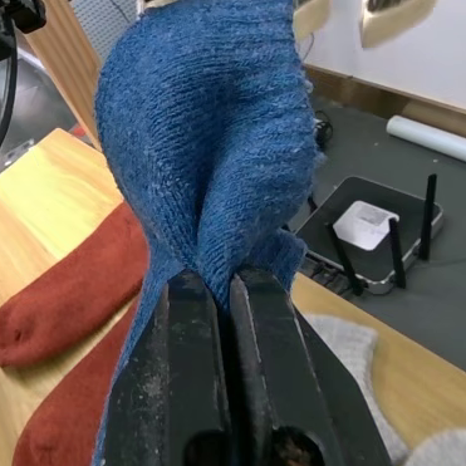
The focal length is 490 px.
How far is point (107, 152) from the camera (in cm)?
11.6
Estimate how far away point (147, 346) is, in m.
0.071
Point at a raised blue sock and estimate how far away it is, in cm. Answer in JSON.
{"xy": [202, 142], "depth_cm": 10.3}
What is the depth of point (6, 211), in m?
0.484
